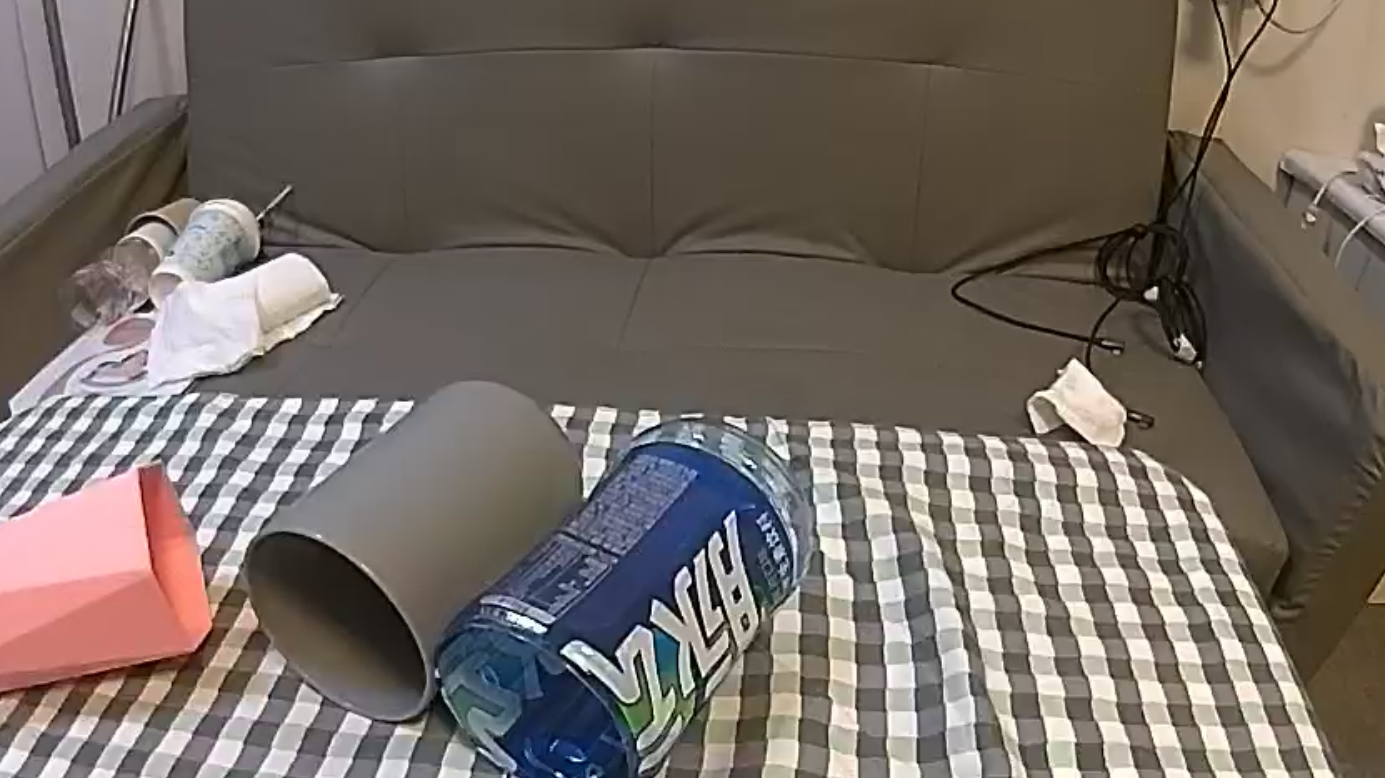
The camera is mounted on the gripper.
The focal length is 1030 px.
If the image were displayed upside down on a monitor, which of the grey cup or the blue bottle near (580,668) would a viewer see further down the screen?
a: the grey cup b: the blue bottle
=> a
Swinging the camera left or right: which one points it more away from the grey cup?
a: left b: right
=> b
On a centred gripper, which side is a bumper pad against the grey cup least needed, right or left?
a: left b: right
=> b
